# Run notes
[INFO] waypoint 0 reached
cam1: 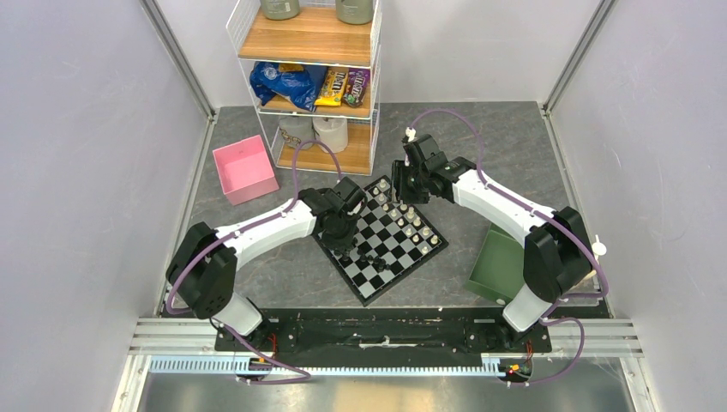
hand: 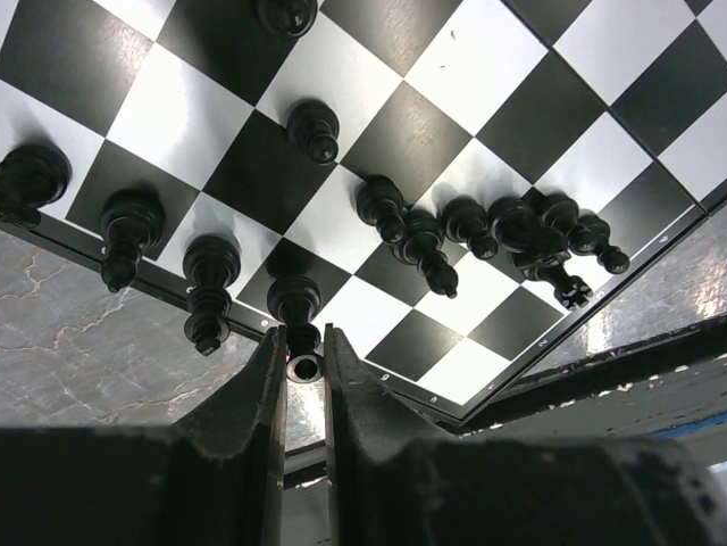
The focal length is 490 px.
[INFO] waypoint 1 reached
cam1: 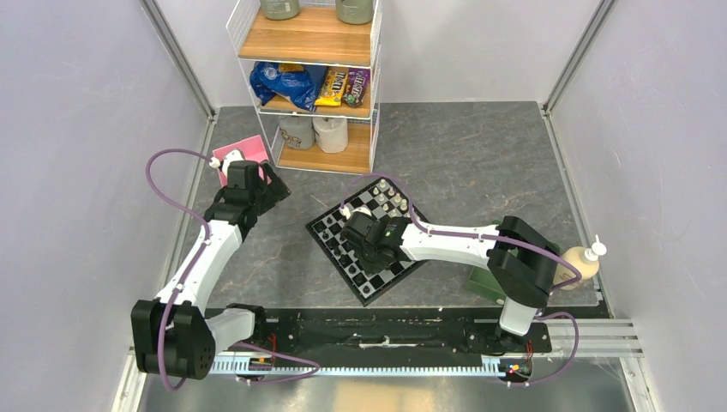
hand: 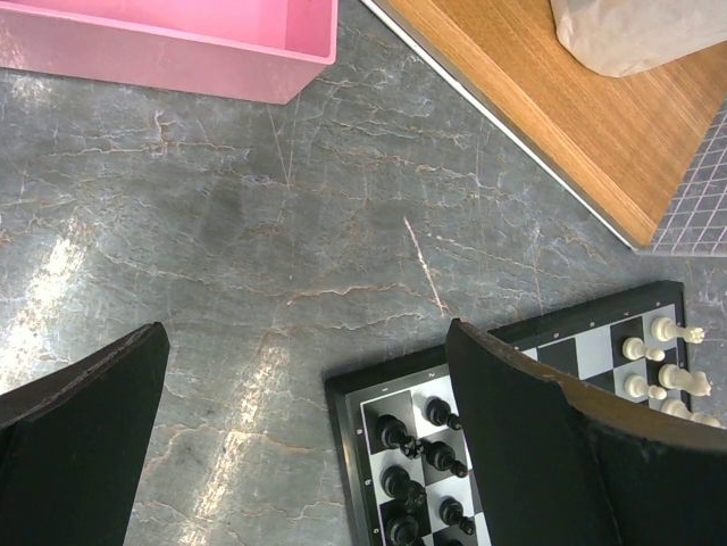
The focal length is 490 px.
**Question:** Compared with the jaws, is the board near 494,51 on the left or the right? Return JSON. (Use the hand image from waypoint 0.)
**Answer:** {"estimate": "right"}

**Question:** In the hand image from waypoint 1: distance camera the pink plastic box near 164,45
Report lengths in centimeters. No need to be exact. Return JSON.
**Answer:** {"estimate_cm": 19}

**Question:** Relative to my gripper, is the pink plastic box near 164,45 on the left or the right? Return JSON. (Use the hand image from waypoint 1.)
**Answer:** {"estimate": "left"}

